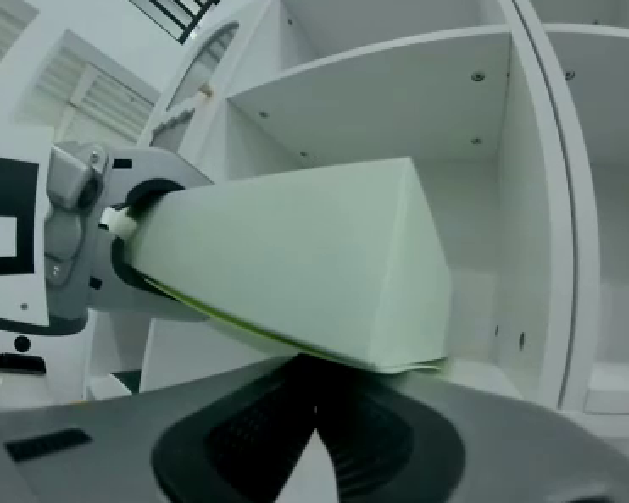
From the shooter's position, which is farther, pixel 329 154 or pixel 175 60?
pixel 175 60

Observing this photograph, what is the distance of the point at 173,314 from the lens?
163 millimetres

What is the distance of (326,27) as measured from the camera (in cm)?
46.3

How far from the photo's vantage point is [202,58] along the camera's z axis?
19.02 inches

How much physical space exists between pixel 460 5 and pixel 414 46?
345mm

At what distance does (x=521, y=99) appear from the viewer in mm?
171

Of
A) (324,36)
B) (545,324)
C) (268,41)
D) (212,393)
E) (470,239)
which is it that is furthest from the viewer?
(324,36)

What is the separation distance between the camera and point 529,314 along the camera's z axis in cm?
16.0

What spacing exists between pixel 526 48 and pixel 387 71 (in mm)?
151

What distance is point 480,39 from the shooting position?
174 millimetres

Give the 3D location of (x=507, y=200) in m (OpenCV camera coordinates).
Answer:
(0.243, -0.060, 0.273)

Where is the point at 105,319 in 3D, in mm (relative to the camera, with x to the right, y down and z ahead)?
(-447, 155, 460)

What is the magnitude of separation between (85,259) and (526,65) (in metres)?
0.35

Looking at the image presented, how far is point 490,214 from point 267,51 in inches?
19.47

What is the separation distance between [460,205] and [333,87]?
265 mm

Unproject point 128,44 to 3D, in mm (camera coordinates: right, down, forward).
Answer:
(-1235, -1324, 1137)

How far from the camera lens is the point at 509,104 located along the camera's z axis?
8.63 inches

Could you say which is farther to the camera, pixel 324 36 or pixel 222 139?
pixel 324 36

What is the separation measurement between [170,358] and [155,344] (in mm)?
32

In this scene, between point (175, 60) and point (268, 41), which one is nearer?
point (268, 41)

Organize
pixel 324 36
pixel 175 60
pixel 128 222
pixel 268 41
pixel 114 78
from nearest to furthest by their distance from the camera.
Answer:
pixel 128 222
pixel 268 41
pixel 324 36
pixel 114 78
pixel 175 60

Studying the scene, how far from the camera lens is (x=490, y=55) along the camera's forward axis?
18.6 centimetres

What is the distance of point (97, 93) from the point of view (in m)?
1.75
